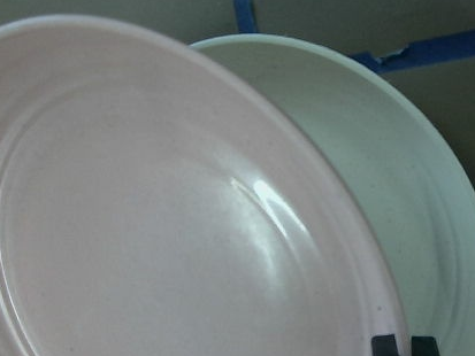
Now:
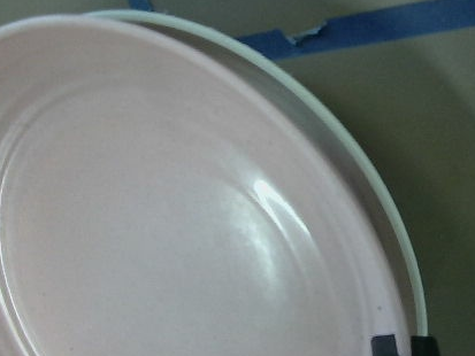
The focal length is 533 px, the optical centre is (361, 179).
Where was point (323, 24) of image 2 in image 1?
[406, 46]
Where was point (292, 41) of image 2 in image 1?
[379, 61]
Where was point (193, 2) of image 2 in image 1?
[296, 30]
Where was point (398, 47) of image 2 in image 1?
[469, 63]
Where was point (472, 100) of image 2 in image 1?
out of view
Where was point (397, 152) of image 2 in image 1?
[465, 150]
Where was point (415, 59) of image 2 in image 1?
out of view
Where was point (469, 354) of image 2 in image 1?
out of view
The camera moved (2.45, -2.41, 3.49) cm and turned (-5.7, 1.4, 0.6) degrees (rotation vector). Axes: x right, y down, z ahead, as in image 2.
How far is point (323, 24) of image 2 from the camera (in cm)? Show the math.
In image 1: (406, 46)
Lens distortion: small
With the camera's turn undone = (406, 46) rotated by (5.7, -1.4, -0.6) degrees = (392, -12)
Shift in x = 392 − 323 = 69 px
Pixels from centre = 392 − 361 = 31 px
Depth = (focal length × move right − pixels from centre × move ahead) / shift = (533 × 2.45 − 31 × 3.49) / 69 = (1305.85 − 108.19) / 69 = 1197.66 / 69 = 17.4 cm
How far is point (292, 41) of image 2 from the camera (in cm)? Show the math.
In image 1: (379, 61)
Lens distortion: small
With the camera's turn undone = (379, 61) rotated by (5.7, -1.4, -0.6) degrees = (365, 4)
Shift in x = 365 − 292 = 73 px
Pixels from centre = 365 − 361 = 4 px
Depth = (focal length × move right − pixels from centre × move ahead) / shift = (533 × 2.45 − 4 × 3.49) / 73 = (1305.85 − 13.96) / 73 = 1291.89 / 73 = 17.7 cm
